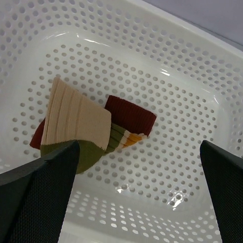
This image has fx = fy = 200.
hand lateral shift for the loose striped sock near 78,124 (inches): 2.9 left
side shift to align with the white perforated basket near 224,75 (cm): 11.4 right
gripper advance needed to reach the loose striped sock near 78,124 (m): 0.067
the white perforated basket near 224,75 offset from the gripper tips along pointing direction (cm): 13.8
